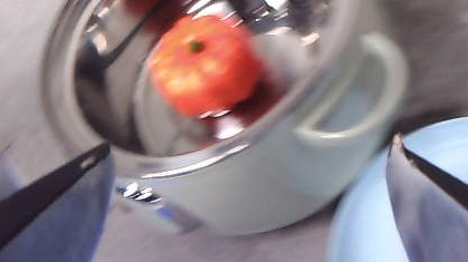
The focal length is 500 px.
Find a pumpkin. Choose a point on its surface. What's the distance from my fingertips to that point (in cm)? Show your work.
Where the fingertips would meet: at (250, 155), depth ≈ 13.4 cm
Pumpkin: at (202, 64), depth ≈ 35.1 cm
Ahead = object depth - fingertip depth = 35.1 - 13.4 = 21.7 cm
Right of the fingertips ≈ -3.4 cm
Down from the fingertips ≈ -2.2 cm
Total distance = sqrt(ahead^2 + right^2 + down^2) = sqrt(21.7^2 + (-3.4)^2 + (-2.2)^2) = 22.1 cm
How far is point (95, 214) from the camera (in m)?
0.112
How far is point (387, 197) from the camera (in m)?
0.348
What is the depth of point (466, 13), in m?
0.405
